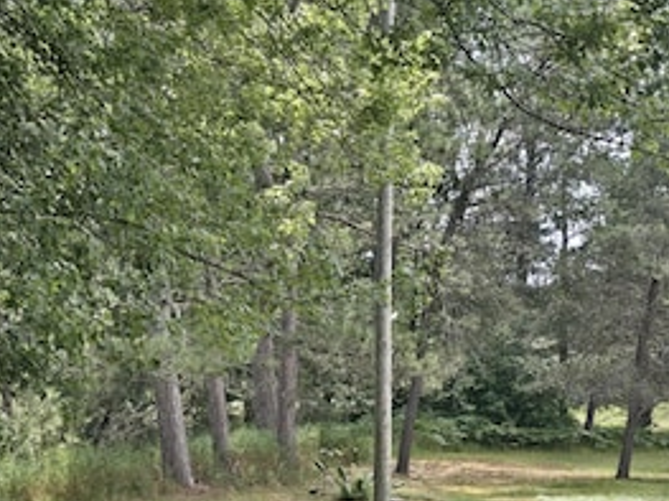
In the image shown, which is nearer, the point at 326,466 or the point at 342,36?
the point at 342,36

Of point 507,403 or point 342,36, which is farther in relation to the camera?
point 507,403

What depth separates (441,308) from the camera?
31361 millimetres

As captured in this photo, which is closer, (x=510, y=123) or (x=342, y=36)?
(x=342, y=36)

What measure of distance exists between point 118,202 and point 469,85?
2389 millimetres

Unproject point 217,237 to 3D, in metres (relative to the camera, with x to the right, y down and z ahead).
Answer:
(-0.90, -0.10, 9.12)

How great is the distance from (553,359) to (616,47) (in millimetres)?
28488

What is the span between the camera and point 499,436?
41803mm

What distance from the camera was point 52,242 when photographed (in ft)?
24.7

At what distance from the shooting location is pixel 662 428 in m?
46.6

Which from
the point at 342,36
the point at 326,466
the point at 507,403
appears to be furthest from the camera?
the point at 507,403

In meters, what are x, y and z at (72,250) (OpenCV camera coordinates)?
(-1.71, -0.01, 7.64)

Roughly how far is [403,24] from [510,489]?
21504mm

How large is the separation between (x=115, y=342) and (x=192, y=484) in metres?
16.5

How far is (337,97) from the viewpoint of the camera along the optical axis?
1131cm

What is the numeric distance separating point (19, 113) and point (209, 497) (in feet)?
56.1

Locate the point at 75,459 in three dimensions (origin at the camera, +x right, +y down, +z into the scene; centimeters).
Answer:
(-530, 428, 2372)

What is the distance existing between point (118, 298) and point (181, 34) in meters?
2.49

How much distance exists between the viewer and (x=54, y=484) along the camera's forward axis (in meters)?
23.2

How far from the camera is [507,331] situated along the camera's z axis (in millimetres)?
38563

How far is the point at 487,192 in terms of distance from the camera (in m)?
33.8

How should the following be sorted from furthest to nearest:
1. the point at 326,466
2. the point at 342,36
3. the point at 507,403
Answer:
the point at 507,403 → the point at 326,466 → the point at 342,36

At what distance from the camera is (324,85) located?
11.0 metres
